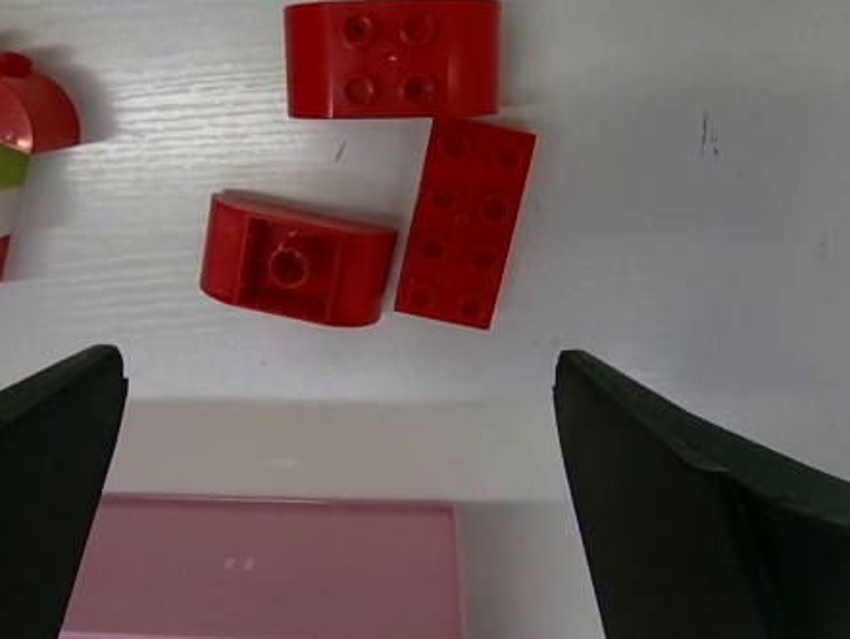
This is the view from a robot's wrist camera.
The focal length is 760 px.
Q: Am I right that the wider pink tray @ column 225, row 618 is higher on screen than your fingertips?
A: No.
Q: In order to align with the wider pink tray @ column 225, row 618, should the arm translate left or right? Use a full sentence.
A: To grasp the wider pink tray @ column 225, row 618, the jaws have to slide left.
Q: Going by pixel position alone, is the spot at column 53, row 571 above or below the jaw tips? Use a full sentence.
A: The spot at column 53, row 571 appears below the jaw tips in the photo.
